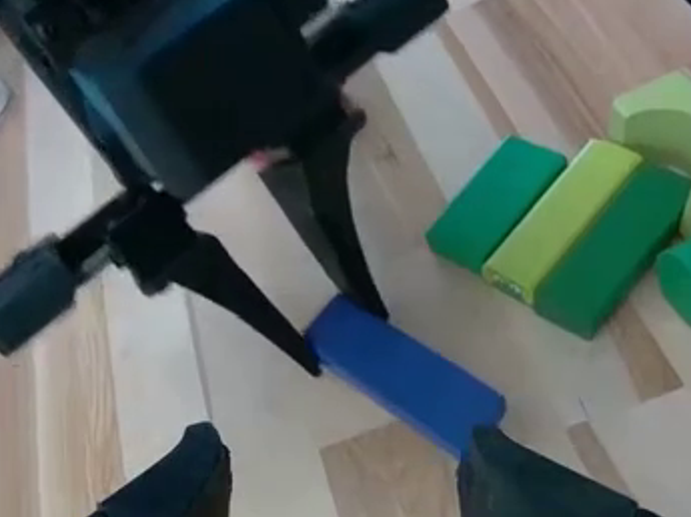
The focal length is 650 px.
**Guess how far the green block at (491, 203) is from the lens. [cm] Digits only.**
27

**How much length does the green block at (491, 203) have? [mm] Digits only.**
64

